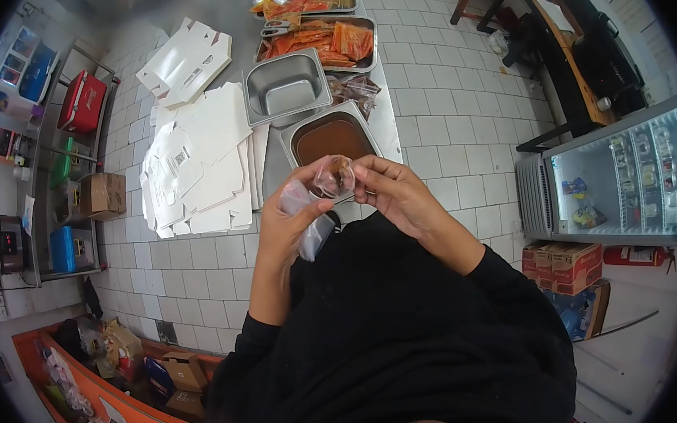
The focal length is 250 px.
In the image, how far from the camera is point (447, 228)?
0.282 m

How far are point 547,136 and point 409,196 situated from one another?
1.994 metres

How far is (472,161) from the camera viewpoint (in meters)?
1.383

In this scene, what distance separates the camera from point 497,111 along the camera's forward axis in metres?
1.408

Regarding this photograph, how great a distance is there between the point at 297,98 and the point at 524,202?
1542 millimetres

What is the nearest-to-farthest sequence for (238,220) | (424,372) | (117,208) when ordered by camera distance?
(424,372) < (238,220) < (117,208)

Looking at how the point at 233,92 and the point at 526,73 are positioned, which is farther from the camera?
the point at 526,73

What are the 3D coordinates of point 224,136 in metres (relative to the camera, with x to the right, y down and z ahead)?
(-0.269, -0.177, 0.515)

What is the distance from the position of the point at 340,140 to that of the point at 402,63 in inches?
52.64

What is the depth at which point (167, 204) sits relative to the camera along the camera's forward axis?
51.6 centimetres

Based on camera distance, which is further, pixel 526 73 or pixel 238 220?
pixel 526 73

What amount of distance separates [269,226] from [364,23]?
2.012 ft

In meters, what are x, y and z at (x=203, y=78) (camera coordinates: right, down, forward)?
(-0.379, -0.375, 0.536)

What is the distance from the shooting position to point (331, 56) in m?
0.501

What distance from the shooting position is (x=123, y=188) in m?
1.361

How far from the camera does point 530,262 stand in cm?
121.6

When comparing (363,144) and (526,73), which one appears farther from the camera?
(526,73)

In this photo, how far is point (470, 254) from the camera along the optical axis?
0.291 m

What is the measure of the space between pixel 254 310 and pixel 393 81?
155.3 cm

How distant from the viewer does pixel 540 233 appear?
1131mm

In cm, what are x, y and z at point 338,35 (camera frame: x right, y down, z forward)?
(0.3, -43.1, 48.9)

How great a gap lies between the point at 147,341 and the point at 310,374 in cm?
203.7

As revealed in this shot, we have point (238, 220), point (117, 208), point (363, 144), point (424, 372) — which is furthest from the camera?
point (117, 208)
